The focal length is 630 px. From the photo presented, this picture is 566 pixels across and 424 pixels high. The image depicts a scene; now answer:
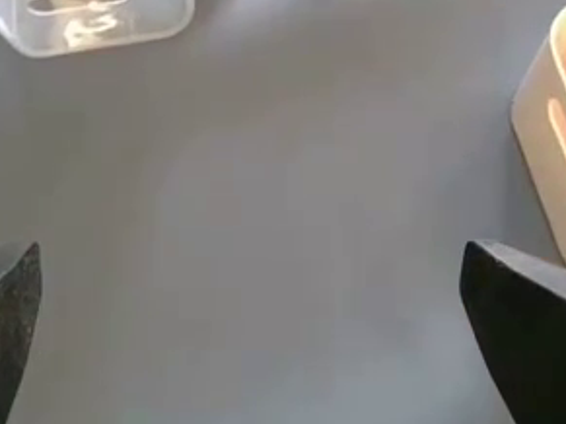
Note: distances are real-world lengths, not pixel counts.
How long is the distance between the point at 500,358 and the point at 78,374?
0.964 feet

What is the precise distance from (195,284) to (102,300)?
5.5 centimetres

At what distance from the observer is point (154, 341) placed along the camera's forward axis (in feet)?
1.158

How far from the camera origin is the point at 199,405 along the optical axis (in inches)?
13.57

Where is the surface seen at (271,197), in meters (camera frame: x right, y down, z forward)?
(-0.008, -0.009, 0.377)

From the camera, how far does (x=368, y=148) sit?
0.387 metres

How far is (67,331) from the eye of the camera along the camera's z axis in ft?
1.159

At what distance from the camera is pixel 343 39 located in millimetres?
408

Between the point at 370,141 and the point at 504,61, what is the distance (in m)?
0.100

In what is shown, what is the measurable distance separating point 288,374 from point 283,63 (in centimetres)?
19.0

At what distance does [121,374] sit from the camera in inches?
13.68

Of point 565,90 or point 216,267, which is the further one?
point 216,267

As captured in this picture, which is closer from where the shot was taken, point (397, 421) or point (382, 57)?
point (397, 421)

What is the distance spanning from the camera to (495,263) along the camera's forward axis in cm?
10.2

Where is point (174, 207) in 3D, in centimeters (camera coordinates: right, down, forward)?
(-6.6, -0.3, 37.5)

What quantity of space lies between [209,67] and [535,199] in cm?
21.1

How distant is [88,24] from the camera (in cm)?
36.8

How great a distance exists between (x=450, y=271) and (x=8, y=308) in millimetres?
309

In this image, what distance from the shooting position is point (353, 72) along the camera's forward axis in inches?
15.80

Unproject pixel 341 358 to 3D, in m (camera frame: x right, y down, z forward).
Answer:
(0.030, 0.079, 0.353)

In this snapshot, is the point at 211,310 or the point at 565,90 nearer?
the point at 565,90
